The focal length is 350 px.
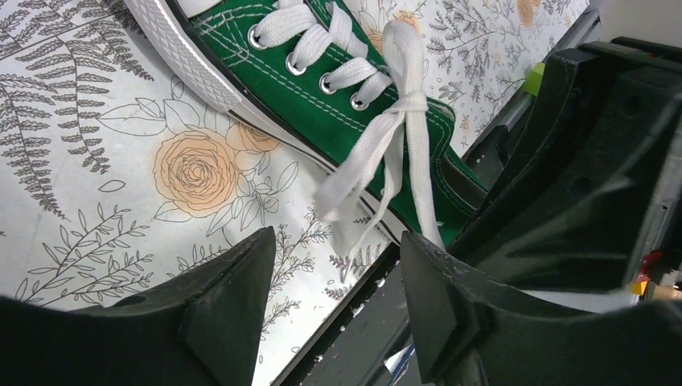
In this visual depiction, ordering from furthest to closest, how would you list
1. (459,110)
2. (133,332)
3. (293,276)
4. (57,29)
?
(459,110), (293,276), (57,29), (133,332)

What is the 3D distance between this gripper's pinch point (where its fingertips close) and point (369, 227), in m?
0.06

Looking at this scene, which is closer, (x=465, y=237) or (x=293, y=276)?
(x=465, y=237)

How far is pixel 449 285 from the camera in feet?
0.28

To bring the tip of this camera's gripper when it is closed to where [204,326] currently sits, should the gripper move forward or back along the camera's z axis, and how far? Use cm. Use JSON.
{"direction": "back", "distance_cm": 7.4}

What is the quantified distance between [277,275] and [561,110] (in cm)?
15.9

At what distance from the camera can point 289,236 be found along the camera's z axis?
19.5 cm

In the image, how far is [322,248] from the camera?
0.21m

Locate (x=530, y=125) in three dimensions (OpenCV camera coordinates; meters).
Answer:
(0.091, -0.034, 0.167)

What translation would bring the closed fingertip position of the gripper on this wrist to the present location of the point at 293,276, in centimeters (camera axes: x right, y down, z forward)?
(-2.5, 2.6, 4.7)

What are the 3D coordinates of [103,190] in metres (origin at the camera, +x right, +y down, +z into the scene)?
(-0.098, -0.002, 0.140)

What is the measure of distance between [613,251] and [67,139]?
0.752 ft

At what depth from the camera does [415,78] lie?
15.0 cm

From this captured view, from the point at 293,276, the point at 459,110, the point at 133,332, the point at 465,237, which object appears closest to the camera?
the point at 133,332

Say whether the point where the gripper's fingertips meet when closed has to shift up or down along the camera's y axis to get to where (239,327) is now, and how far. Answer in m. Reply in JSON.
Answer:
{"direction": "down", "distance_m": 0.019}

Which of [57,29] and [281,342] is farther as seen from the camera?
[281,342]

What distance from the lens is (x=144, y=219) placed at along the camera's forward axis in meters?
0.15

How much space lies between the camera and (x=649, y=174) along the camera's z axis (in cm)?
12.4

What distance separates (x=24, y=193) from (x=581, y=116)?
0.729 feet

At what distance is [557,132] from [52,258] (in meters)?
0.21

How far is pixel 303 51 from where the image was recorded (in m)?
0.14

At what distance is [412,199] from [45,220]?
16.3 cm

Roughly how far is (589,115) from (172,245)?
190mm

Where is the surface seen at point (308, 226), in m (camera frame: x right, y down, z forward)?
(-0.020, 0.017, 0.203)

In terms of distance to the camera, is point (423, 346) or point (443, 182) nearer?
point (423, 346)

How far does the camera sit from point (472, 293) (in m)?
0.08

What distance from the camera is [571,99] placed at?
0.473 feet
